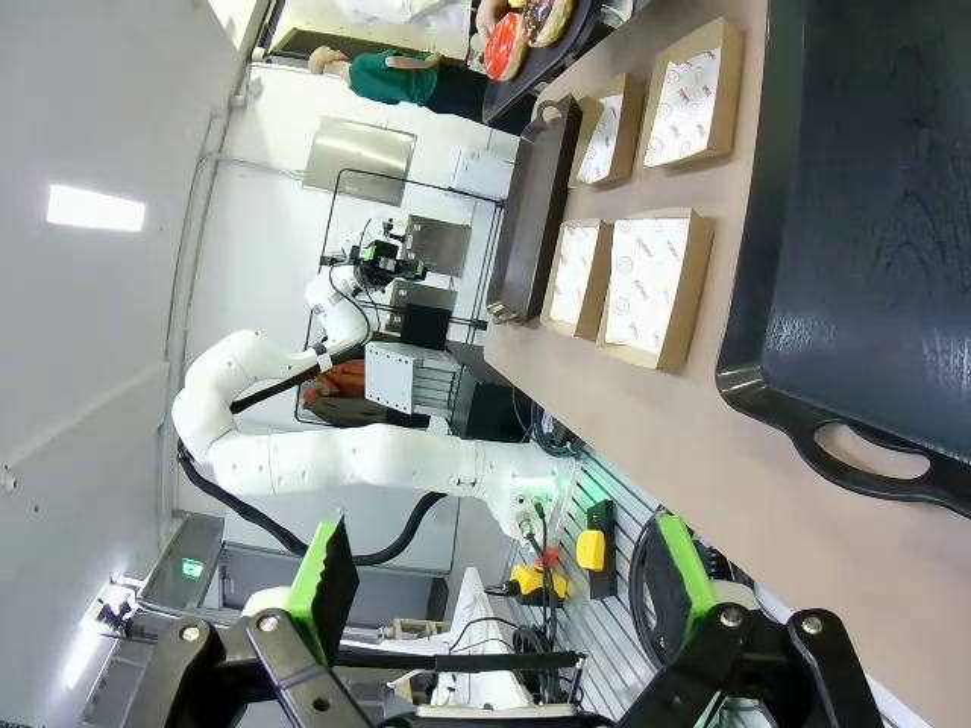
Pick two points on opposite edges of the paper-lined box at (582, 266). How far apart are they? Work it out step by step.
Actual size ~ 14.9 cm
Edge pixels: (567, 333), (593, 219)
Size in pixels = sqrt((593 - 567)**2 + (333 - 219)**2) = 117 px
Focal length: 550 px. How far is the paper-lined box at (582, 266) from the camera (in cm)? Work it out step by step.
Distance = focal length * actual size / size in pixels = 550 * 14.9 / 117 = 70.0 cm
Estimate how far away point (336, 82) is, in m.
4.04
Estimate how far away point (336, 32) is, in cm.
411.5
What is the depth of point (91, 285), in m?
2.36
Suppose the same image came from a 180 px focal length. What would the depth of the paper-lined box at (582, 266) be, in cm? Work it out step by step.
Distance = focal length * actual size / size in pixels = 180 * 14.9 / 117 = 22.9 cm
